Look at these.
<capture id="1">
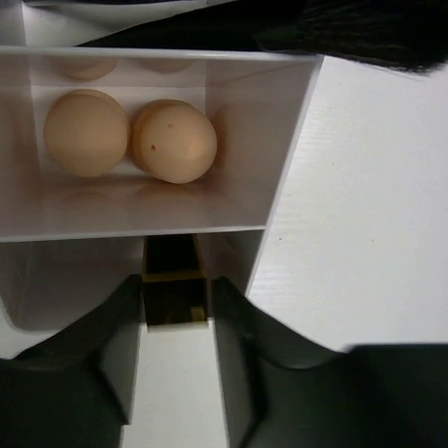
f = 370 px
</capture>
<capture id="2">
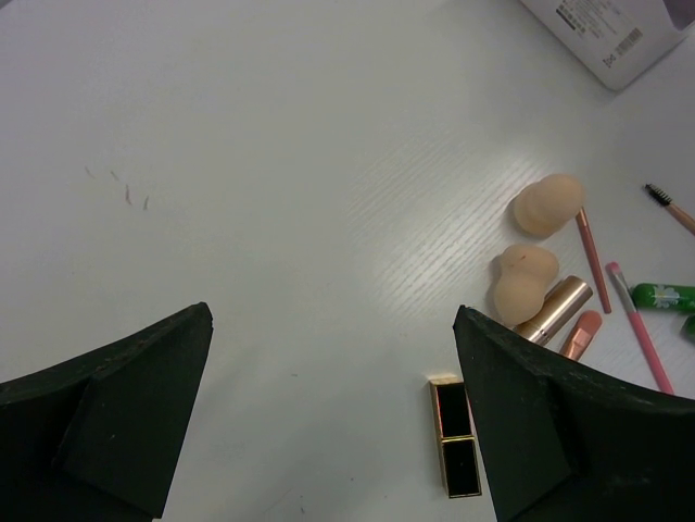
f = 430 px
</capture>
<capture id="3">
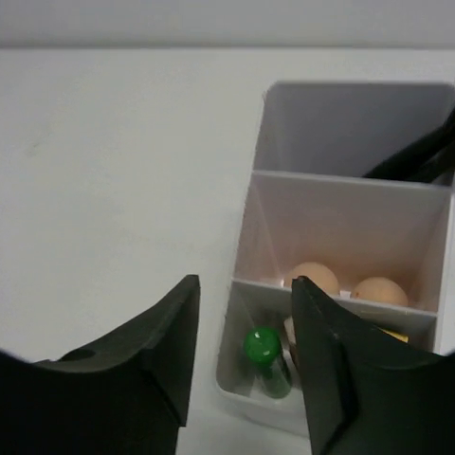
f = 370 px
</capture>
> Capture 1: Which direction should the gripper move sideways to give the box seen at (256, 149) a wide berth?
left
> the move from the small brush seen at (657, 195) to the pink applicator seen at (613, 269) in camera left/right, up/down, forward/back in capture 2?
left 1.5 in, down 2.2 in, back 0.2 in
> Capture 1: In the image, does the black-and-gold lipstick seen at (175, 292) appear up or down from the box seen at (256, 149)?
down
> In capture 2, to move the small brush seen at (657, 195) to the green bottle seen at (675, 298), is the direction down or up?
down
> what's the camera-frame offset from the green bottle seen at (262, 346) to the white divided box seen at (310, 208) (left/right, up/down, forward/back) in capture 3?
right 1.0 in, up 2.6 in, forward 0.9 in
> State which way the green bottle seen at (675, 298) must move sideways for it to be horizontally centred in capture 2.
left
